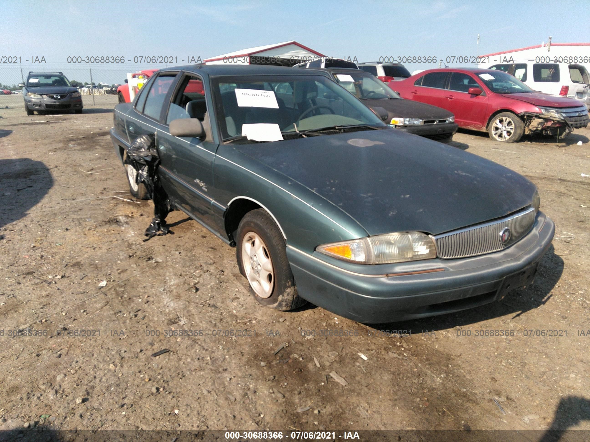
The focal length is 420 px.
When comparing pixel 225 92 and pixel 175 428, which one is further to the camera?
pixel 225 92

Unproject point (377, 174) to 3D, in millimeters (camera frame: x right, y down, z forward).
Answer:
(518, -290, 2637)

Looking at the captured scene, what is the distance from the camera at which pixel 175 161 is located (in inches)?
146

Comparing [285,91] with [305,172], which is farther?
[285,91]

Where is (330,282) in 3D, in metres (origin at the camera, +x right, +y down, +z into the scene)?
(0.19, 0.33, 2.28)

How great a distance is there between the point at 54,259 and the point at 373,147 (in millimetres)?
2891

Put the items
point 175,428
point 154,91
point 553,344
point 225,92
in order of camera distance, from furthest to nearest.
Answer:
point 154,91 > point 225,92 > point 553,344 > point 175,428

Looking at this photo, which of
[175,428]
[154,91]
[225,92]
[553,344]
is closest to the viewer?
[175,428]

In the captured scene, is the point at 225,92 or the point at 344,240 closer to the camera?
the point at 344,240

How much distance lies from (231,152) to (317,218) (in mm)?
1021

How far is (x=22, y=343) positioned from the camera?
2578 mm

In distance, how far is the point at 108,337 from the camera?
2639 millimetres

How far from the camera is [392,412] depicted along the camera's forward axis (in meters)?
2.10

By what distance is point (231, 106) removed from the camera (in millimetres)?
3277

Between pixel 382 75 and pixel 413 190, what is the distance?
1194 cm

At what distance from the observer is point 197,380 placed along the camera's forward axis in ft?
7.50

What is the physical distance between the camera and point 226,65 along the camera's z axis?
3.81 m

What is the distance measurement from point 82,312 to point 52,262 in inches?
38.8

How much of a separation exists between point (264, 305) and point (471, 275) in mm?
1376

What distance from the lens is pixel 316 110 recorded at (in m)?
3.59

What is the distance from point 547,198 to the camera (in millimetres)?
5406

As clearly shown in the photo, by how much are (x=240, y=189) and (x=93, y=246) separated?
192cm

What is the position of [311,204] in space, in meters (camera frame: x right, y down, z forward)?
(0.09, -0.09, 2.35)
